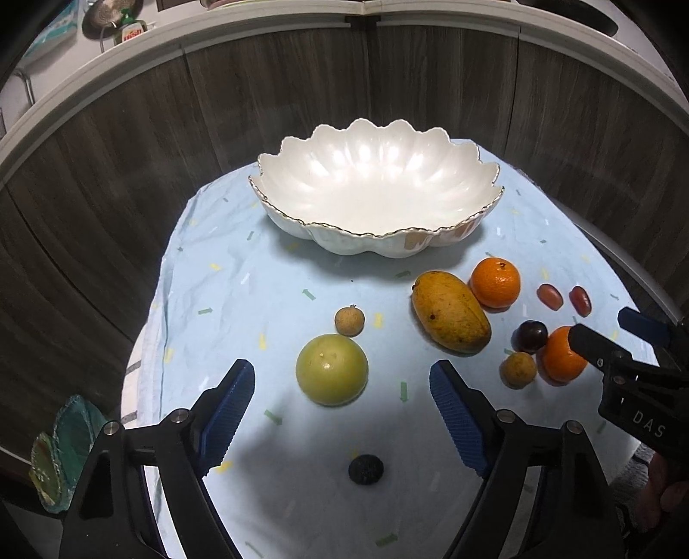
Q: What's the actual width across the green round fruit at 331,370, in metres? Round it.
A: approximately 0.05 m
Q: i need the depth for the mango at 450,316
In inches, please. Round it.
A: approximately 7 in
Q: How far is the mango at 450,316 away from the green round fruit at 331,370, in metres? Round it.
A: approximately 0.09 m
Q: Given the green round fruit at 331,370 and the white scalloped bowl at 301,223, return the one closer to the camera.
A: the green round fruit
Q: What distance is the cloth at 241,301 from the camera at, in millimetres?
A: approximately 235 mm
